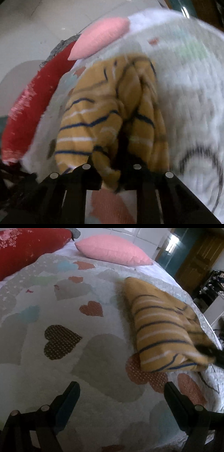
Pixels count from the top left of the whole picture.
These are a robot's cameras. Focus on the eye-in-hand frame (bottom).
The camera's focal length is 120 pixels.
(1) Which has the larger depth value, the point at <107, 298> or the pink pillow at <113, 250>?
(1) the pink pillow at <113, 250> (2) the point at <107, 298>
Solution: 1
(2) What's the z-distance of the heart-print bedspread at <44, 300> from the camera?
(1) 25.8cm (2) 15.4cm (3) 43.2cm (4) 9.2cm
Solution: 1
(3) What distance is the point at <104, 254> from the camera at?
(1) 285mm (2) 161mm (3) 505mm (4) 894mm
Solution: 3
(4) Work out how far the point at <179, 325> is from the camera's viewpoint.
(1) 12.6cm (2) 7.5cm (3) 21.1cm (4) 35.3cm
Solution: 3
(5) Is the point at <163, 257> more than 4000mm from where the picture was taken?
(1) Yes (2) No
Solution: 2
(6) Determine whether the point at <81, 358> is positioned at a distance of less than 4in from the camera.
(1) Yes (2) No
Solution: 2
